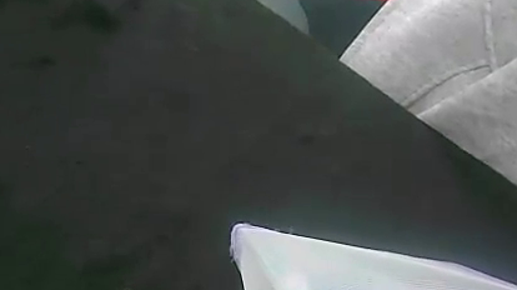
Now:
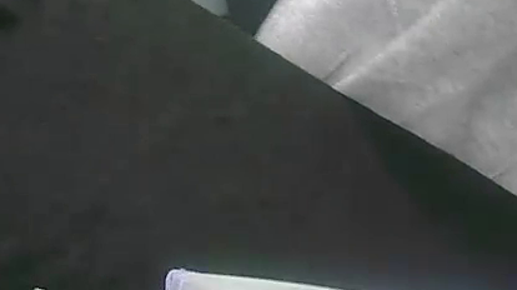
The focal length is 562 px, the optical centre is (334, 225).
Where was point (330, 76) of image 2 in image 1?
[413, 105]
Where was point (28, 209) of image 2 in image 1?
[117, 209]
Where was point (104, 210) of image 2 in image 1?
[190, 218]
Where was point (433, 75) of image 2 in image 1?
out of view
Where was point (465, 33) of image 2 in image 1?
out of view
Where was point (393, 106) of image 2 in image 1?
[479, 140]
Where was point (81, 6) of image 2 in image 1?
[180, 16]
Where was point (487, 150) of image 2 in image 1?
out of view
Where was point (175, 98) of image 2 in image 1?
[264, 112]
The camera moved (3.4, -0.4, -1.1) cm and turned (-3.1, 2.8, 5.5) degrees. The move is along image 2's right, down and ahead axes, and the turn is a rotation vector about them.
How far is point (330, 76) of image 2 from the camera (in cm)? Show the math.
Same point in image 1: (413, 105)
Lens distortion: small
Without the rotation = (413, 105) rotated by (3.1, -2.8, -5.5) degrees = (373, 68)
Parallax in x = 373 − 330 = 43 px
Pixels from centre = 373 − 334 = 39 px
Depth = (focal length × move right − pixels from centre × move ahead) ÷ parallax = (562 × 3.4 − 39 × (-1.1)) ÷ 43 = (1910.8 − (-42.9)) ÷ 43 = 1953.7 ÷ 43 = 45.4 cm
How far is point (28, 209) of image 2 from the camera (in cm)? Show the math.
Same point in image 1: (117, 209)
Lens distortion: small
Without the rotation = (117, 209) rotated by (3.1, -2.8, -5.5) degrees = (82, 201)
Parallax in x = 82 − 28 = 54 px
Pixels from centre = 82 − 334 = -252 px
Depth = (focal length × move right − pixels from centre × move ahead) ÷ parallax = (562 × 3.4 − (-252) × (-1.1)) ÷ 54 = (1910.8 − 277.2) ÷ 54 = 1633.6 ÷ 54 = 30.3 cm
